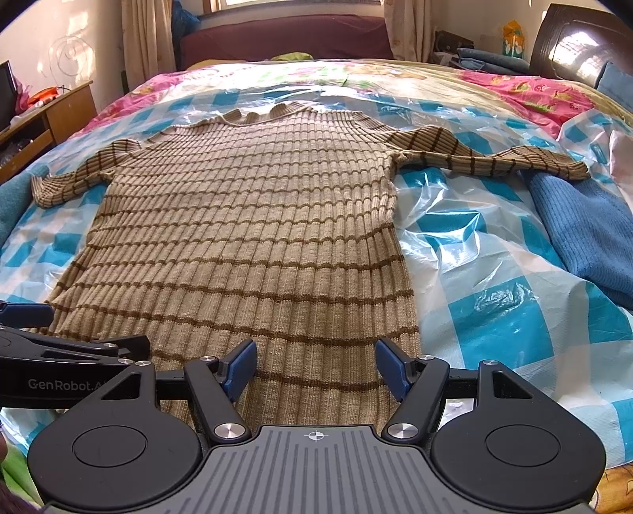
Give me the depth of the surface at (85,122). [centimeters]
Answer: 104.2 centimeters
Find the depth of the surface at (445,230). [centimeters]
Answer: 23.2 centimeters
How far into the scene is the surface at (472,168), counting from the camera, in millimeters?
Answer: 307 millimeters
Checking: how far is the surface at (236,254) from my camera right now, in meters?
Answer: 0.220 meters
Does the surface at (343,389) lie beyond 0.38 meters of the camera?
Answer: No
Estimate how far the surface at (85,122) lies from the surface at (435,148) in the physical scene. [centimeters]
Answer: 168.9 centimeters
